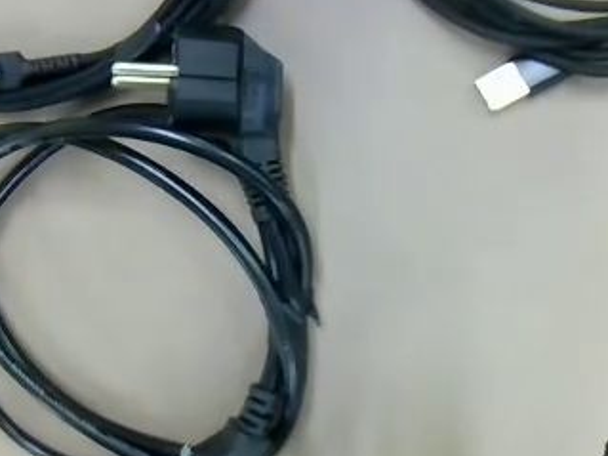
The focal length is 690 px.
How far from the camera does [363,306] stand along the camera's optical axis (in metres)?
0.24

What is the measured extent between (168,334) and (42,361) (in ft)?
0.20

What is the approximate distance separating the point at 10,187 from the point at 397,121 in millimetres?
147

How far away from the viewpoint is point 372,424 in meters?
0.25

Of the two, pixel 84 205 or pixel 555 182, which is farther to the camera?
pixel 84 205

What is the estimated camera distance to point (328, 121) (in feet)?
0.77

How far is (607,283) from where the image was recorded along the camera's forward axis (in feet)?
0.74

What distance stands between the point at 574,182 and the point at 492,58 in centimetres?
5.0

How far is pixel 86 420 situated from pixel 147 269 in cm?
6.8

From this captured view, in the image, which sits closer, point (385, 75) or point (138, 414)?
point (385, 75)

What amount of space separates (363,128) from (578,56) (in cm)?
7.6

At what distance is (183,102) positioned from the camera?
206 millimetres

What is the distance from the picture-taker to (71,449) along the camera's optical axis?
0.910 feet

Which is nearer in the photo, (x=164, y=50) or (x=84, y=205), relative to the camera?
(x=164, y=50)

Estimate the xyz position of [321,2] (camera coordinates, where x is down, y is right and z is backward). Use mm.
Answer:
(-77, 6, -229)

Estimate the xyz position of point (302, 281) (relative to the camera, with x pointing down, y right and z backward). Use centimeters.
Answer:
(1.8, -0.1, -22.9)

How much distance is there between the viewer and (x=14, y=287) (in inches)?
10.59

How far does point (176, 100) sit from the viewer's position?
0.674ft

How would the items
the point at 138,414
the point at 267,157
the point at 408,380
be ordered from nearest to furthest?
the point at 267,157 → the point at 408,380 → the point at 138,414

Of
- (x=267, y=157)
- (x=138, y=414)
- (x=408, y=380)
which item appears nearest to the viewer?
(x=267, y=157)

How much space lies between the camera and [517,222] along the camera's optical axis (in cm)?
22.8

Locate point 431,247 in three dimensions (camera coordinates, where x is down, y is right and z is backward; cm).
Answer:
(0.6, 4.4, -23.5)

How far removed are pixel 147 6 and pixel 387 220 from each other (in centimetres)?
11.6
